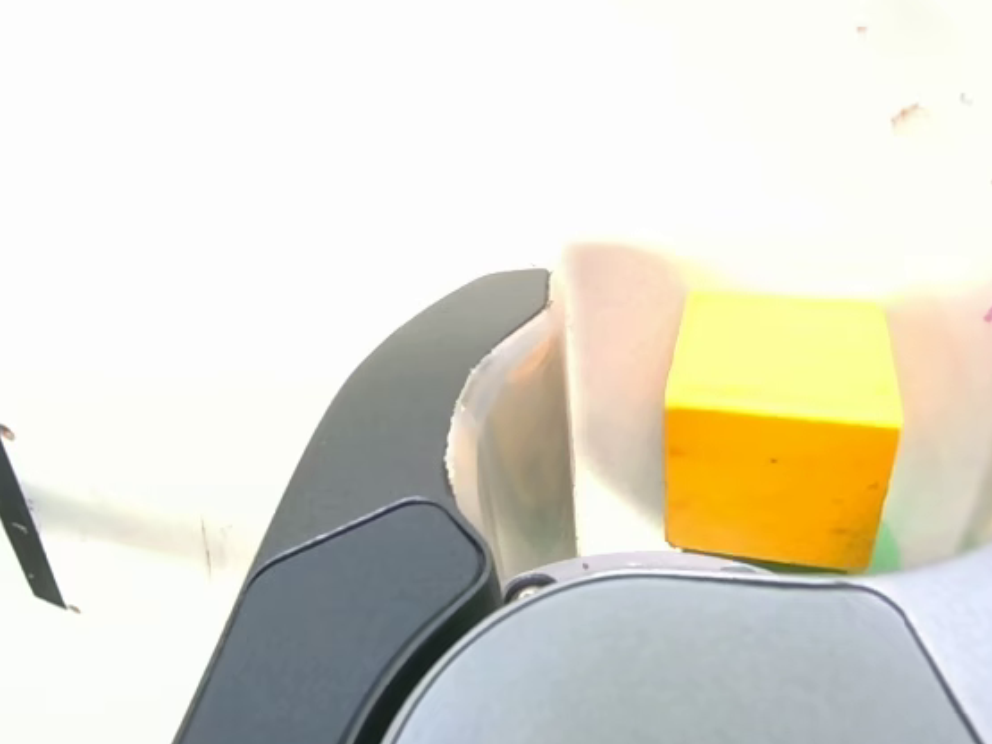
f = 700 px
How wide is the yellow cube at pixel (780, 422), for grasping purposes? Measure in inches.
approx. 1.6in
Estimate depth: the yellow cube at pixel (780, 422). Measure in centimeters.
approx. 12.3cm
